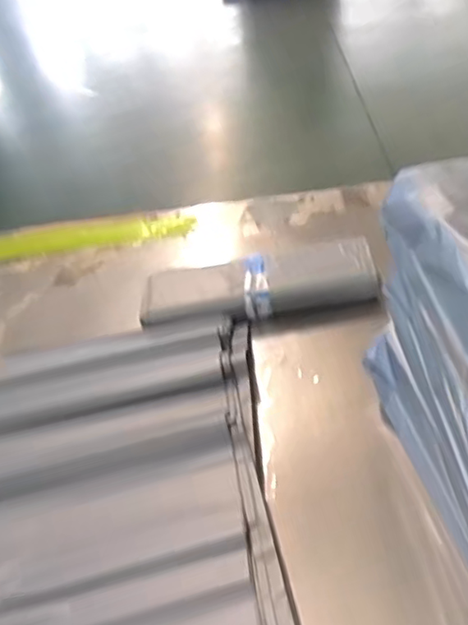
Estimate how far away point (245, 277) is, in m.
0.939
